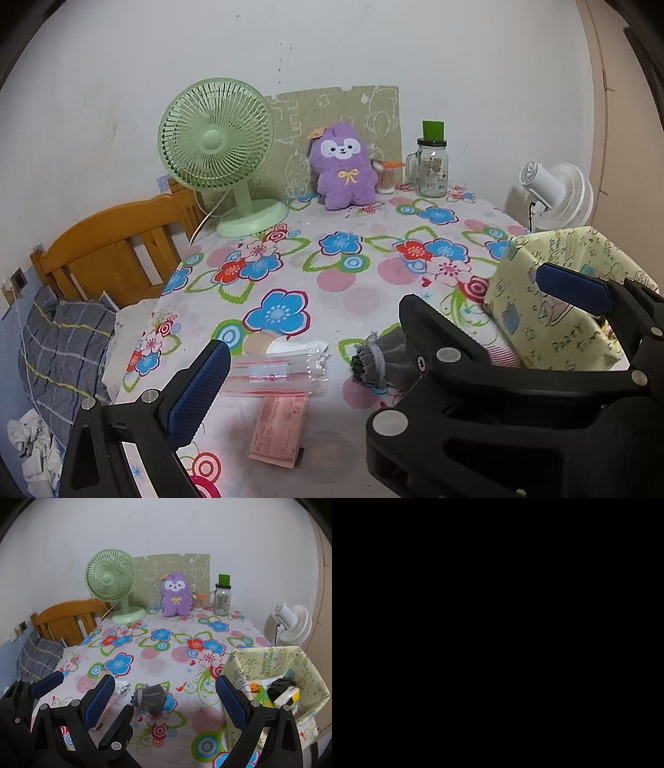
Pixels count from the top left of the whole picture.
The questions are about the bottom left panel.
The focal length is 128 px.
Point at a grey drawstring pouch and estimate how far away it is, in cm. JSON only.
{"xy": [150, 698], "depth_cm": 20.0}
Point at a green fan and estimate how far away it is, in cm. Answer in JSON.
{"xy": [111, 581], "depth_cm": 39.9}
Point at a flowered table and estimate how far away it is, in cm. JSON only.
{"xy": [166, 656], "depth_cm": 34.1}
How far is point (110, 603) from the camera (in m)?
0.685
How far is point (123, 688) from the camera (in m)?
0.241
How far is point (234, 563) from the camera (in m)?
0.513
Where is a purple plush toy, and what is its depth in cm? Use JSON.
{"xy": [176, 595], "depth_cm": 52.5}
